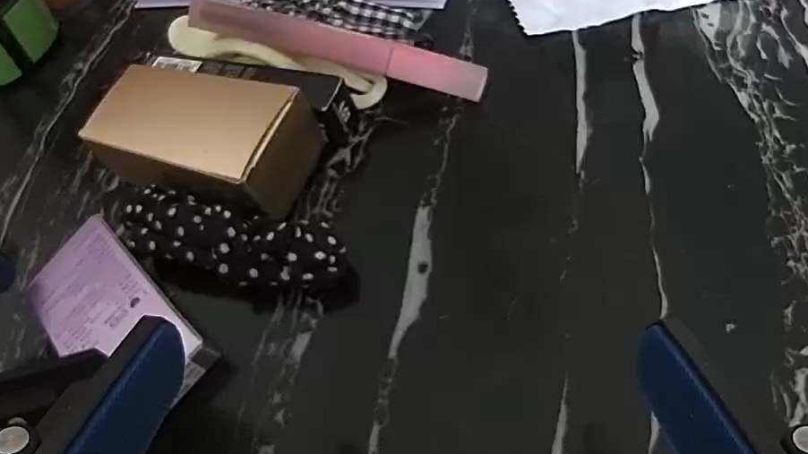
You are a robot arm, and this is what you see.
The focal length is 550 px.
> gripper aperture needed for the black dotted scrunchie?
2.7 centimetres.
